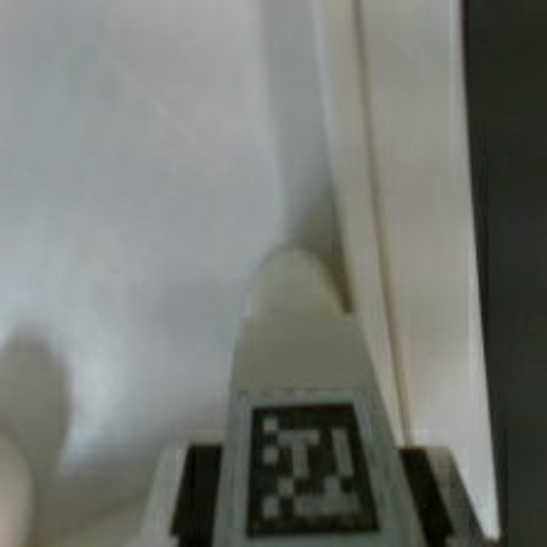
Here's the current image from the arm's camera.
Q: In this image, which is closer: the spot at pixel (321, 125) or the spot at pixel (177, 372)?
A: spot at pixel (321, 125)
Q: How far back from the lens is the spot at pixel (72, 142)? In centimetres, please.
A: 12
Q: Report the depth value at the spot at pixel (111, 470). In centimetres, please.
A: 13
